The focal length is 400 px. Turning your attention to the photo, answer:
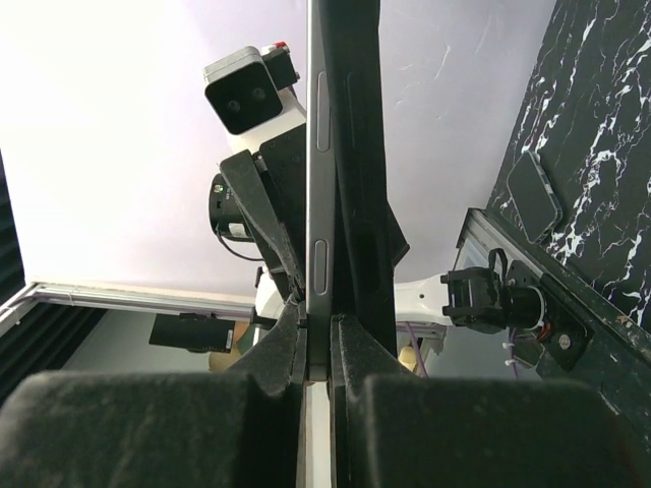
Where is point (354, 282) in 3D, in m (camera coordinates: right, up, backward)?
(0.008, -0.010, -0.115)

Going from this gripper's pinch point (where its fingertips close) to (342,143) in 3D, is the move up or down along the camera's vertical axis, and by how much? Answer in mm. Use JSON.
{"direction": "up", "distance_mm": 47}

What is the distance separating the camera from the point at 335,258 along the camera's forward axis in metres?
0.115

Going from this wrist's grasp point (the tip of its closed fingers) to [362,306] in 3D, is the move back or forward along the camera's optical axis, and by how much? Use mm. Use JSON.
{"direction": "back", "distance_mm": 34}

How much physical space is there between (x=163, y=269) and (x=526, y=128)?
0.768m

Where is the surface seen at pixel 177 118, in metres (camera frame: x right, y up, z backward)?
(-0.273, 0.238, -0.728)

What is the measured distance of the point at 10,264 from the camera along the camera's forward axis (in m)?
2.856

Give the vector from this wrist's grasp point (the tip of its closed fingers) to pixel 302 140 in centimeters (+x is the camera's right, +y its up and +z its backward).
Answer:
(-1.3, 8.8, -10.5)

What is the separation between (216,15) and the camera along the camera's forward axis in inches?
25.81

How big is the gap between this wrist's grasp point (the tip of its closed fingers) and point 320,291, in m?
0.036

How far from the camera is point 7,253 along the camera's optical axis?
2.841 metres

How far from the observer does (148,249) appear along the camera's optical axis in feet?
2.786

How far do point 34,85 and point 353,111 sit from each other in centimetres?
83.6

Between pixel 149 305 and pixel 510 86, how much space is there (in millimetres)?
856

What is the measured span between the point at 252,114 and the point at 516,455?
26.5 cm

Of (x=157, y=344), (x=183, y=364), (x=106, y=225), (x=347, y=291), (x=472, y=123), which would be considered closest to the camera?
(x=347, y=291)

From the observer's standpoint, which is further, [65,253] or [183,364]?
[183,364]

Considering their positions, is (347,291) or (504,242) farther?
(504,242)

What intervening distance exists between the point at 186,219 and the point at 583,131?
2.307 feet

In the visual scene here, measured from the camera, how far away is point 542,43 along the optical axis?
65.4 centimetres

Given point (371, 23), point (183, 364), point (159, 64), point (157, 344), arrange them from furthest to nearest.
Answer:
point (183, 364) → point (157, 344) → point (159, 64) → point (371, 23)

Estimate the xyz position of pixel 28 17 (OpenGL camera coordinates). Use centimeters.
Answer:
(-49.0, 38.0, -65.2)

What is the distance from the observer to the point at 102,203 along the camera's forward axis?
80.2 centimetres

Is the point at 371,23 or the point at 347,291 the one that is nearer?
the point at 371,23

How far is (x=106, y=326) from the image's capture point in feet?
11.893

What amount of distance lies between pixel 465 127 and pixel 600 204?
0.333 metres

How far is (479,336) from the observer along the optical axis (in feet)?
2.489
